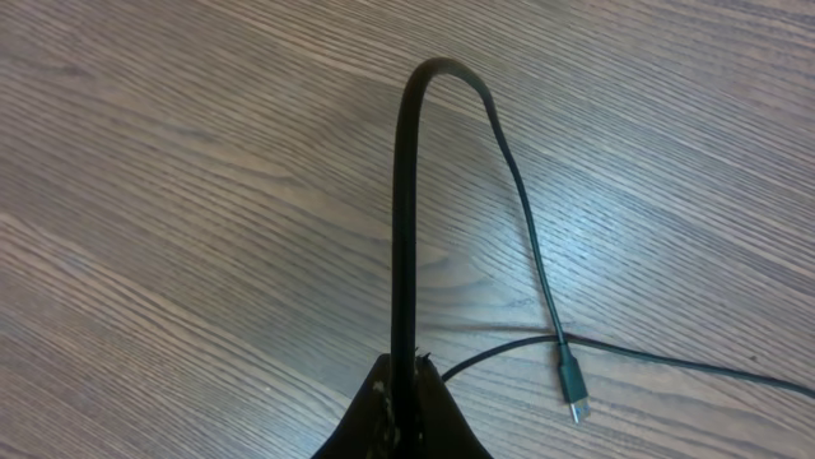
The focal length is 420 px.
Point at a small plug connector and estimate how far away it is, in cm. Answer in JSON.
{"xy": [573, 384], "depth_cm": 27.3}
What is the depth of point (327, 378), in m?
0.294
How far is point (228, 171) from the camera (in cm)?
29.4
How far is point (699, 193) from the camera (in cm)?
26.3
